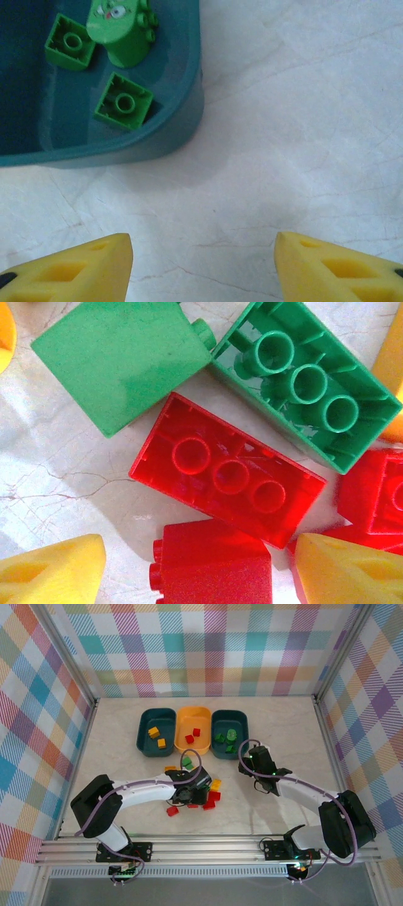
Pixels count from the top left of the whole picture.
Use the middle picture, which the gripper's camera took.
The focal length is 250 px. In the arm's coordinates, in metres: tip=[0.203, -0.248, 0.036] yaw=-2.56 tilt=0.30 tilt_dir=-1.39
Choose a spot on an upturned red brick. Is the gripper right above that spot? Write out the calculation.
Upturned red brick: pixel (230, 472)
Spot straight below the gripper: (199, 547)
Gap right in the image ≈ 0.011 m
Gap up in the image ≈ 0.028 m
Image right, in the arm's axes = (cos(yaw), sin(yaw)) = (cos(-2.56), sin(-2.56)) = (-0.836, -0.549)
Image up, in the arm's axes = (-sin(yaw), cos(yaw)) = (0.549, -0.836)
Move = gap right * image right + gap up * image up = 0.011 * (-0.836, -0.549) + 0.028 * (0.549, -0.836) = (0.006, -0.029) m
Goal = tip + move = (0.203, -0.248) + (0.006, -0.029) = (0.209, -0.277) m
Length of the move = sqrt(0.006^2 + (-0.029)^2) = 0.030 m
Lined up (within 0.02 m)? 0.030 >= 0.02, so no
